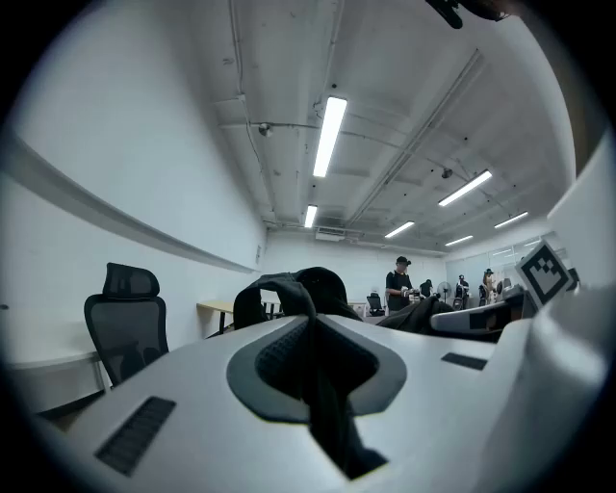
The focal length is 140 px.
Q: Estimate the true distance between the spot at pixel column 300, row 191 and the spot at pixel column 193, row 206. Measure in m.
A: 2.33
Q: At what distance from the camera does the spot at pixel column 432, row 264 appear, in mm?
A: 5007
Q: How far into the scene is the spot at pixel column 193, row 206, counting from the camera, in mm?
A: 1347
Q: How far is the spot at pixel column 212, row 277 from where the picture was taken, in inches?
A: 81
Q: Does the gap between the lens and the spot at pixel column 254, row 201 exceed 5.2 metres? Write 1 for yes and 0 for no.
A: 0
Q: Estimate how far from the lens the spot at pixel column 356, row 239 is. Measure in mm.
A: 4764
